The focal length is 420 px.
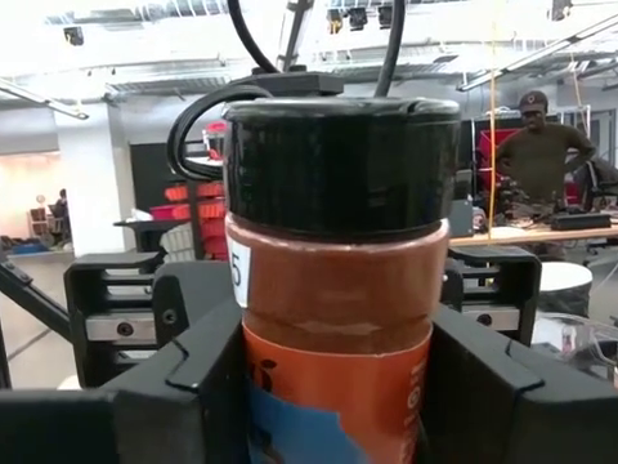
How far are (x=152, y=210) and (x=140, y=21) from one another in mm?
1623

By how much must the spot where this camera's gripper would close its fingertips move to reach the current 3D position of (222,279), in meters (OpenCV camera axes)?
(-0.034, -0.003, 0.032)

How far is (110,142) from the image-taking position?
4682 millimetres

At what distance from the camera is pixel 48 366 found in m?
2.644

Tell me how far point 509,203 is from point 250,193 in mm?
2870

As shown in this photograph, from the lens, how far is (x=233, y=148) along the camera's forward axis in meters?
0.072

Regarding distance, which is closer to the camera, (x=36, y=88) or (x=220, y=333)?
(x=220, y=333)

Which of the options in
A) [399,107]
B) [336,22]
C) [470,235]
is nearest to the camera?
[399,107]

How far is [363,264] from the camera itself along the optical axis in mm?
69

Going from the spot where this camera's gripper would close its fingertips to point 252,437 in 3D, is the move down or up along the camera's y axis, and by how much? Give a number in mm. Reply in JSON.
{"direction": "down", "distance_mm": 22}

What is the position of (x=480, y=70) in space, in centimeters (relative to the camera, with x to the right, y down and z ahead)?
(186.9, -176.7, 464.5)

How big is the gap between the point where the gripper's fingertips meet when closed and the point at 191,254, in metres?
2.573

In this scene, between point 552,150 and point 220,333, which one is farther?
point 552,150

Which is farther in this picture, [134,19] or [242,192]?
[134,19]

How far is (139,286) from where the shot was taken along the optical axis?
16.1 cm

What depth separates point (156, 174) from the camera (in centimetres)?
363.6

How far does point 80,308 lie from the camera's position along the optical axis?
0.156 meters

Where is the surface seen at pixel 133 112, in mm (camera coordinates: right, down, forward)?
(-2051, -1386, 4719)

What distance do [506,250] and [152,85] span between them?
4973 millimetres

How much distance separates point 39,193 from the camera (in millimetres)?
4688

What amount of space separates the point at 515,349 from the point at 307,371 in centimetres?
3.6

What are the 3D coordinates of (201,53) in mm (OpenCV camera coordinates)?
(-1058, -1745, 4009)

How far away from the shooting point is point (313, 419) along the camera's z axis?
0.076 m

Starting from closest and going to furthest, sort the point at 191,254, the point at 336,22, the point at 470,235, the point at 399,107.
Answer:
the point at 399,107 < the point at 470,235 < the point at 191,254 < the point at 336,22

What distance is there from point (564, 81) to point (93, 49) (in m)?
4.927

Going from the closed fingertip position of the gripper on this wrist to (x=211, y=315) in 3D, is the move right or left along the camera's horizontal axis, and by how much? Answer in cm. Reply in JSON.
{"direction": "left", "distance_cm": 2.5}

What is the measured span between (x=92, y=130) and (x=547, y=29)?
487.8 centimetres
